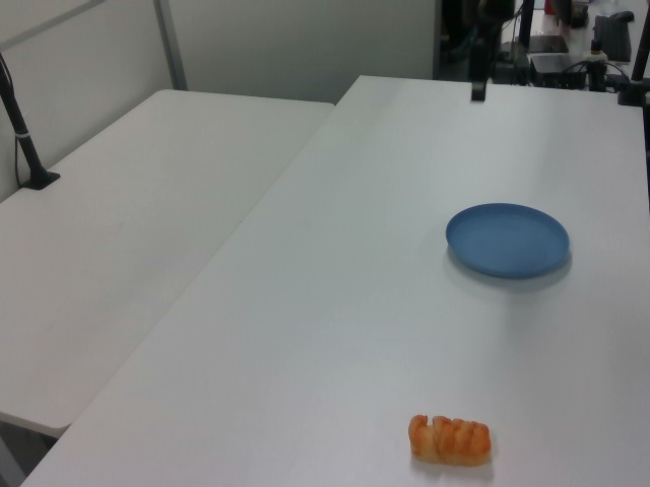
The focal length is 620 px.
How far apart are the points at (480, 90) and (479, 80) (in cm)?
3.0
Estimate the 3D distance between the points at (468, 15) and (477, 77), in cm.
9.0
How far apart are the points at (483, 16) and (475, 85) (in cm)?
10.0
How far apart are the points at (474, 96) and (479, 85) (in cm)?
2.0
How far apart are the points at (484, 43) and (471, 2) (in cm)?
6.2
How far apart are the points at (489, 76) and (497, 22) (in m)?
0.14
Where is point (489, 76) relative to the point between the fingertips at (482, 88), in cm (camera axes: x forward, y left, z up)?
2.9, -1.8, 2.8
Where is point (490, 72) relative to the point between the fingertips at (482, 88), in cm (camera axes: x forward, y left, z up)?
2.4, -1.8, 3.3
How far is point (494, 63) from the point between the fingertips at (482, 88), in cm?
5.1
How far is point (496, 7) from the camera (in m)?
0.88
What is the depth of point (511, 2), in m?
0.89
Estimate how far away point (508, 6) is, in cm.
88.8
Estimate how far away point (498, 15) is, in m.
0.89
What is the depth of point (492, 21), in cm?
89.5
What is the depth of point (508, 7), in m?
0.89
